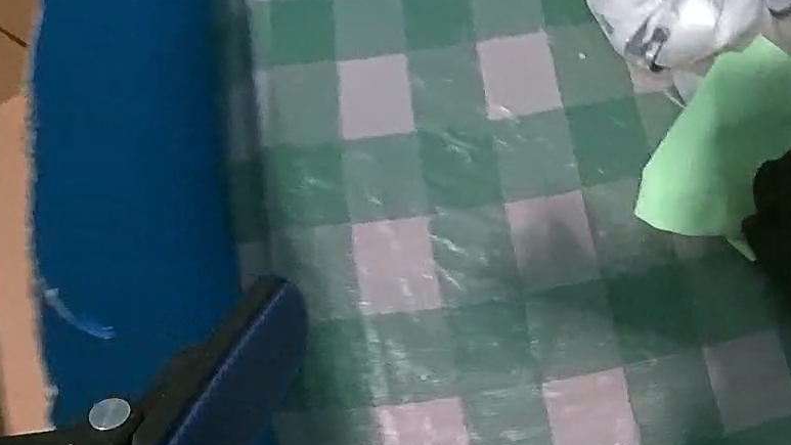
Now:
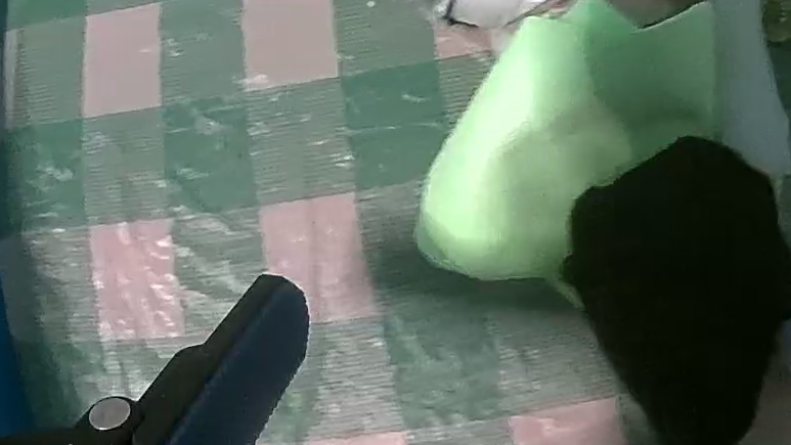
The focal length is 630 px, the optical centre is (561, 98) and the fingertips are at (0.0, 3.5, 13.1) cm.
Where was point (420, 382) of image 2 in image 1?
[633, 327]
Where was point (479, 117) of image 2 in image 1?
[683, 128]
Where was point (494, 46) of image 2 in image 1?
[676, 83]
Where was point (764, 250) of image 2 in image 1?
out of view
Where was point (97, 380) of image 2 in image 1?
[357, 349]
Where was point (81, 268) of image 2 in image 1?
[343, 258]
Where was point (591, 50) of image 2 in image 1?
[760, 77]
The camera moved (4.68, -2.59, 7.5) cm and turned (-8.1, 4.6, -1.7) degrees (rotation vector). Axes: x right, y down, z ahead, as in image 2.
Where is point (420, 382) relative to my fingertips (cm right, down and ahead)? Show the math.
Same point in image 1: (633, 327)
Lens distortion: too large to triangulate
Depth ≈ 16.0 cm
Right of the camera ≈ -3.9 cm
Down from the camera ≈ 7.9 cm
From the fingertips = (right, down, depth) − fingertips = (-3.9, 7.9, 16.0) − (0.0, 3.5, 13.1) = (-3.9, 4.4, 2.9) cm
Would the fingertips close on that exact spot? no
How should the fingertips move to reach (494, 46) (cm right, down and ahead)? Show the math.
Same point in image 1: (676, 83)
Lens distortion: small
Corrected for the turn = (676, 83) rotated by (8.1, -4.6, 1.7) degrees = (627, -4)
Parallax in x = 627 − 494 = 133 px
Pixels from centre = 627 − 561 = 66 px
Depth = (focal length × move right − pixels from centre × move ahead) ÷ parallax = (630 × 4.68 − 66 × 7.5) ÷ 133 = (2948.4 − 495) ÷ 133 = 2453.4 ÷ 133 = 18.4 cm
Right of the camera = (x − centre x) × depth ÷ focal length = (494 − 561) × 18.4 ÷ 630 = -2.0 cm
Down from the camera = (y − centre y) × depth ÷ focal length = (46 − 98) × 18.4 ÷ 630 = -1.5 cm
From the fingertips = (right, down, depth) − fingertips = (-2.0, -1.5, 18.4) − (0.0, 3.5, 13.1) = (-2.0, -5.0, 5.3) cm
Would the fingertips close on that exact spot? no
